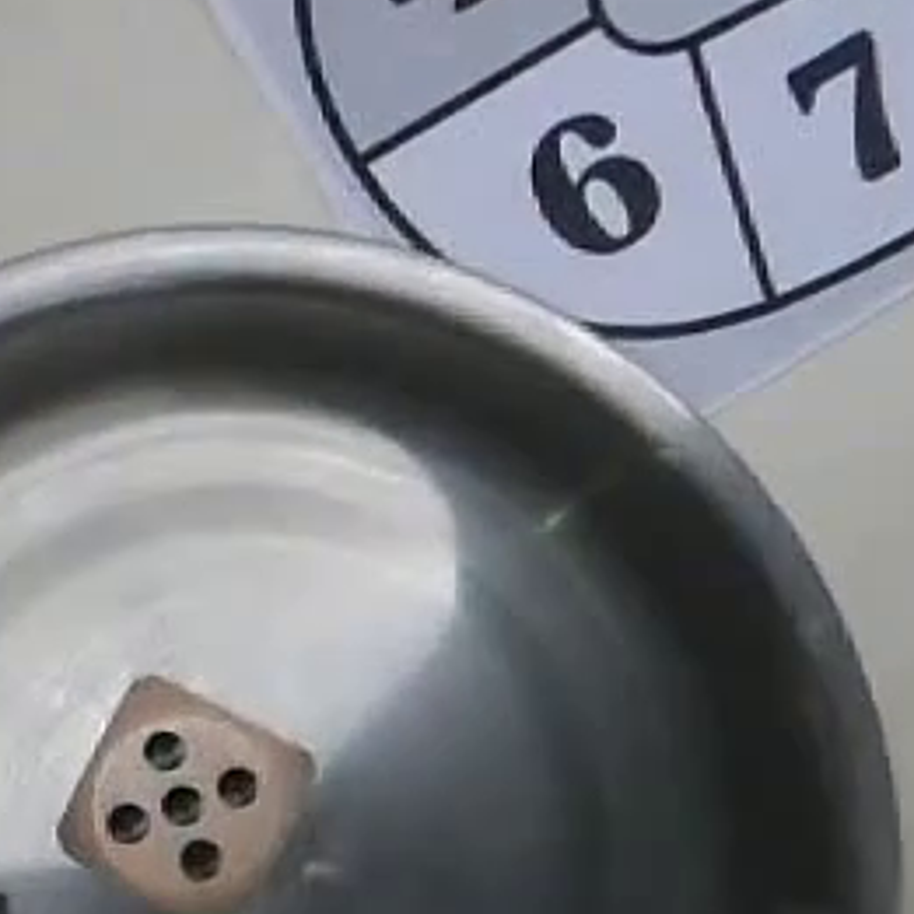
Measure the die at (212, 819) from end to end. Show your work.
True span ≈ 3.0 cm
Endpoints: (93, 760), (281, 854)
Apparent span = sqrt((281 - 93)^2 + (854 - 760)^2) = 210 px
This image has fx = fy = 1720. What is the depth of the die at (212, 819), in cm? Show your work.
Distance from the camera = focal length * true span / apparent span = 1720 * 3.0 / 210 = 24.6 cm
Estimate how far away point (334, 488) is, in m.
0.28
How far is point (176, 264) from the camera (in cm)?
23.6
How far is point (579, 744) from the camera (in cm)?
27.9
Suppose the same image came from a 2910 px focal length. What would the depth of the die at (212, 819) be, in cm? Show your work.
Distance from the camera = focal length * true span / apparent span = 2910 * 3.0 / 210 = 41.6 cm
